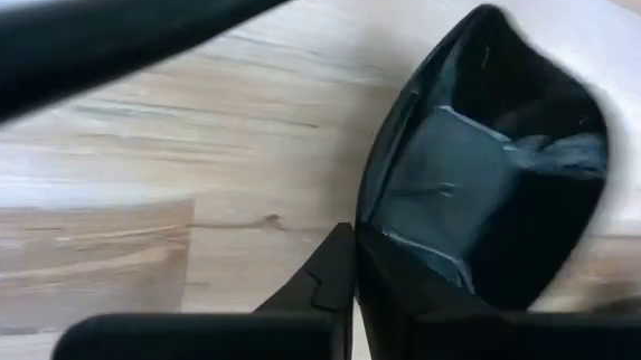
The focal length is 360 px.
1. Which is further off, the plate at [488, 166] or pixel [156, 245]?
Depth comparison of the plate at [488, 166] and pixel [156, 245]: the farther is the plate at [488, 166].
2. dist the plate at [488, 166] to pixel [156, 245] (millimeters)?
Between the plate at [488, 166] and pixel [156, 245], the distance is 114 mm.
3. Is pixel [382, 18] more remote from the camera than pixel [15, 44]?
yep
4. If I'm looking through this camera, how far away is pixel [386, 177] (millimeters)?
From where the picture was taken, pixel [386, 177] is about 119 mm away.
